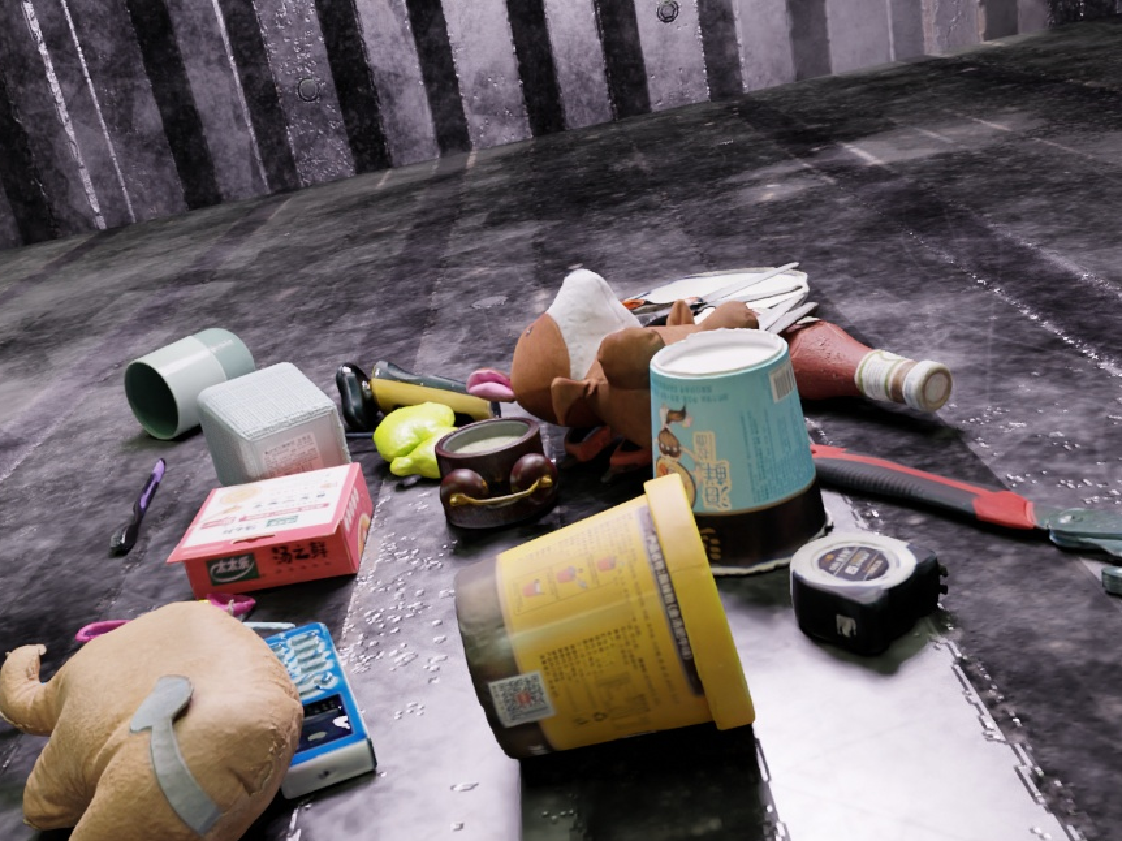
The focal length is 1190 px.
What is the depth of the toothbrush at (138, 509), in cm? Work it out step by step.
Edge pixels: (166, 465), (113, 556)
Physical size across the view: about 8.7 cm
Size in the image = sqrt((166 - 113)^2 + (556 - 465)^2) = 105 px
Distance = focal length * physical size / size in the image = 1190 * 8.7 / 105 = 98.6 cm
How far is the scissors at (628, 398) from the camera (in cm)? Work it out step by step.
Edge pixels: (568, 453), (812, 306)
Physical size across the view: about 20.8 cm
Size in the image = sqrt((812 - 568)^2 + (453 - 306)^2) = 285 px
Distance = focal length * physical size / size in the image = 1190 * 20.8 / 285 = 86.8 cm
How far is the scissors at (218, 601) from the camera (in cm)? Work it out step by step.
Edge pixels: (75, 637), (293, 624)
Physical size across the view: about 13.2 cm
Size in the image = sqrt((293 - 75)^2 + (637 - 624)^2) = 218 px
Distance = focal length * physical size / size in the image = 1190 * 13.2 / 218 = 72.1 cm
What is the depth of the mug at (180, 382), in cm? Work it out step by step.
Edge pixels: (131, 410), (251, 353)
Physical size across the view: about 13.1 cm
Size in the image = sqrt((251 - 131)^2 + (410 - 353)^2) = 133 px
Distance = focal length * physical size / size in the image = 1190 * 13.1 / 133 = 117.2 cm
